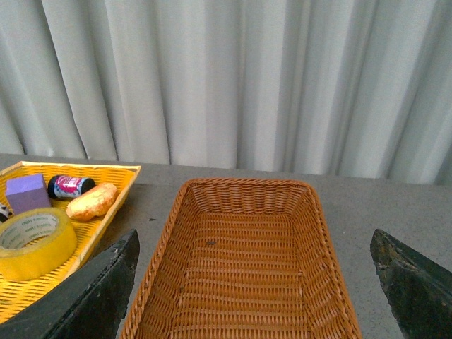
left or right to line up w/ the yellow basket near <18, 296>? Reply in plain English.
For the yellow basket near <18, 296>, it's left.
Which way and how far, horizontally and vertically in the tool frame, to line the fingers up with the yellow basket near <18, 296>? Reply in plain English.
You'd move 302 mm left and 277 mm down.
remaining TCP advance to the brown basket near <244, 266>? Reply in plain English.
Looks like 221 mm.
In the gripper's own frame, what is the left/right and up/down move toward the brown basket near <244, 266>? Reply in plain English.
Move the gripper 18 mm right and 266 mm down.
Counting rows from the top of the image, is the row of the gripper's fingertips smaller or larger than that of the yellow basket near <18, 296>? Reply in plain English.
The row number is smaller for the gripper's fingertips.
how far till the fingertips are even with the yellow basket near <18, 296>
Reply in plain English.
Estimated 175 mm.
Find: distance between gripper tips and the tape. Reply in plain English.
Approximately 436 mm.
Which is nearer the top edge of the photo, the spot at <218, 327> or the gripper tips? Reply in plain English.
The gripper tips are nearer the top of the photo than the spot at <218, 327>.
